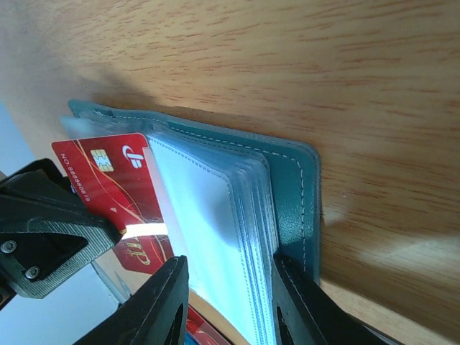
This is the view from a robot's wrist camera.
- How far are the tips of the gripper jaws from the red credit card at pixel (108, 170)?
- Around 7.2 cm, I'd say.
